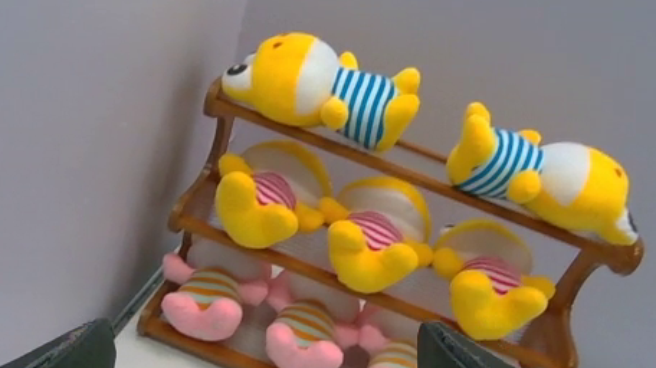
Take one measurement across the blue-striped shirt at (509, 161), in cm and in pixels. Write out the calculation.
Real size ≈ 7.0 cm
Edge pixels: (485, 196), (525, 138)
Size in the image = √((525 - 485)² + (196 - 138)²) = 70 px
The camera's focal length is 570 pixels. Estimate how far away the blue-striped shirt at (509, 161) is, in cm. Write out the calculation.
Distance from the camera = focal length × real size / size in the image = 570 × 7.0 / 70 = 57.0 cm
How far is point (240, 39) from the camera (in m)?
0.776
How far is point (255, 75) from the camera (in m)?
0.579
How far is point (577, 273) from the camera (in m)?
0.673
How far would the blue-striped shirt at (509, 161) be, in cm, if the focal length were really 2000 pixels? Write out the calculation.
Distance from the camera = focal length × real size / size in the image = 2000 × 7.0 / 70 = 200.0 cm
